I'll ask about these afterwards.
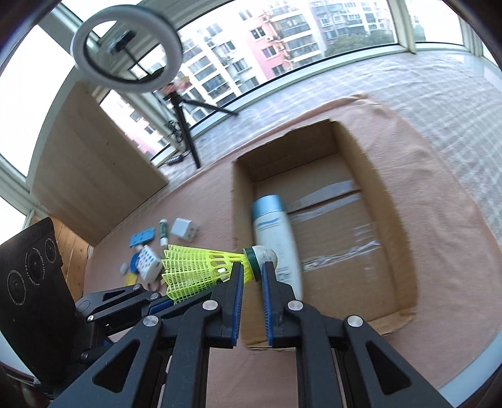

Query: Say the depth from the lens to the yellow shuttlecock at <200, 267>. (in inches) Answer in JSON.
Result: {"estimate_in": 4.8}
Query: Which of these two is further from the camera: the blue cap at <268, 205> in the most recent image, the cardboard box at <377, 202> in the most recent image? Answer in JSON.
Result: {"estimate": "blue cap"}
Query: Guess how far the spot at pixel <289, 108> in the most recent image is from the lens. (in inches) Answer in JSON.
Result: {"estimate_in": 15.6}
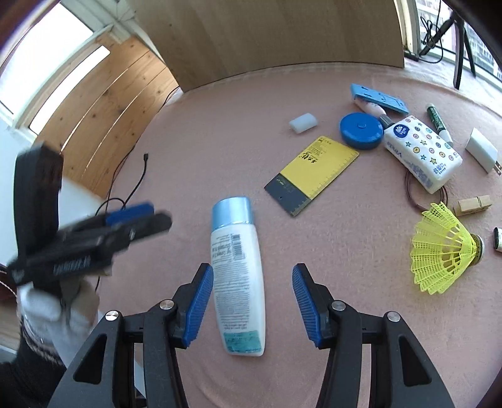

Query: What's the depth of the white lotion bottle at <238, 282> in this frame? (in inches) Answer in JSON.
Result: {"estimate_in": 6.3}
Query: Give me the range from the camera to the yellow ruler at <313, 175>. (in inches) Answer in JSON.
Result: {"estimate_in": 7.5}
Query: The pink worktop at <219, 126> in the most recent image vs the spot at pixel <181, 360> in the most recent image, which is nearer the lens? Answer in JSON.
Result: {"estimate": "spot at pixel <181, 360> in the most recent image"}
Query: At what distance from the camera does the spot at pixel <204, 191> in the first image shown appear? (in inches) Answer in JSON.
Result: {"estimate_in": 15.4}
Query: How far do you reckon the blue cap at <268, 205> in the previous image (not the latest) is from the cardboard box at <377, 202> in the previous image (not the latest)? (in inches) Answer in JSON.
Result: {"estimate_in": 5.4}
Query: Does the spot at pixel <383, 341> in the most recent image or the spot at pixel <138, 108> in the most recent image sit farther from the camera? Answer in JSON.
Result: {"estimate": "spot at pixel <138, 108> in the most recent image"}
